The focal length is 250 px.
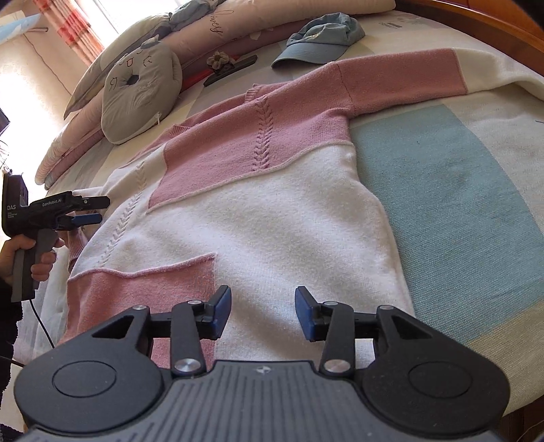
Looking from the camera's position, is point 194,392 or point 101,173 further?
point 101,173

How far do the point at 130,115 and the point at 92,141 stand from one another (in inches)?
20.95

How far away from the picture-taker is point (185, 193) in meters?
0.306

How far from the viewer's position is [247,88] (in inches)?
18.02

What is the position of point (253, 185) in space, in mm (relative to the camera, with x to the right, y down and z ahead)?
(-10, -50, 261)

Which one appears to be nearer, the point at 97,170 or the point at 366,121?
the point at 366,121

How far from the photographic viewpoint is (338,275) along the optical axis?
16.8 cm

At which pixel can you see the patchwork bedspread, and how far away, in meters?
[452, 190], 0.164 meters

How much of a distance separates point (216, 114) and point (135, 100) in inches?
14.26

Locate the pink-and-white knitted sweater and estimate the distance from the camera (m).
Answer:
(258, 211), 0.236 m

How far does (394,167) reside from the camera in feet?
0.664

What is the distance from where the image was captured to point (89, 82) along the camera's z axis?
0.758 m

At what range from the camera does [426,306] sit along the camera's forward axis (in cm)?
13.5

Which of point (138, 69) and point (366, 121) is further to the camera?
point (138, 69)

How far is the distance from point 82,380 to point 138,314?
0.040 metres

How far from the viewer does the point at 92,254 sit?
0.993 feet

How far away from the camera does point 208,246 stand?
0.792 feet

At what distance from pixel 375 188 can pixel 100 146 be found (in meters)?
1.034

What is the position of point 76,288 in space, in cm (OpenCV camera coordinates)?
(-26.6, 7.8, 28.3)
